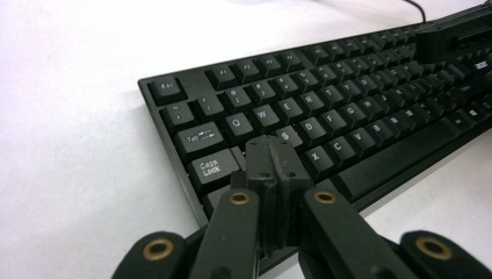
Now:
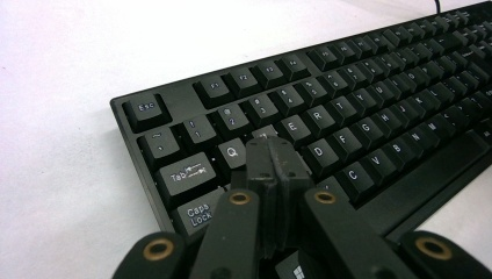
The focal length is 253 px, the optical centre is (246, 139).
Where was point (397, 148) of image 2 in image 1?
[377, 128]
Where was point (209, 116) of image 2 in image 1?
[218, 96]
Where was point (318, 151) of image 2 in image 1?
[308, 127]
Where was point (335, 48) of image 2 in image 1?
[327, 47]
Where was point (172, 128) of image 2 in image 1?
[188, 103]
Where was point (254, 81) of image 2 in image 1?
[256, 70]
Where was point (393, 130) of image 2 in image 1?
[375, 114]
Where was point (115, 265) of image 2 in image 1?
[139, 209]
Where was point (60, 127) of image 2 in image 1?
[95, 103]
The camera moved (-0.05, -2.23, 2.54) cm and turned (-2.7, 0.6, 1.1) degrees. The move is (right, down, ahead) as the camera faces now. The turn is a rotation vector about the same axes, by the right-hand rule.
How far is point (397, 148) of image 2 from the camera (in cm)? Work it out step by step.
Match in image 1: (377, 128)
Lens distortion: small
Corrected for the turn = (377, 128) rotated by (2.7, -0.6, -1.1) degrees = (374, 114)
Parallax in y = 114 - 148 = -34 px
Pixels from centre = 114 - 139 = -25 px
Depth = (focal length × move down - pixels from centre × move ahead) / parallax = (253 × (-2.23) - (-25) × 2.54) / (-34) = (-564.19 - (-63.5)) / (-34) = -500.69 / (-34) = 14.7 cm
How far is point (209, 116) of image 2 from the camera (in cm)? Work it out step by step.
Match in image 1: (218, 96)
Lens distortion: small
Corrected for the turn = (218, 96) rotated by (2.7, -0.6, -1.1) degrees = (214, 84)
Parallax in y = 84 - 116 = -32 px
Pixels from centre = 84 - 139 = -55 px
Depth = (focal length × move down - pixels from centre × move ahead) / parallax = (253 × (-2.23) - (-55) × 2.54) / (-32) = (-564.19 - (-139.7)) / (-32) = -424.49 / (-32) = 13.3 cm
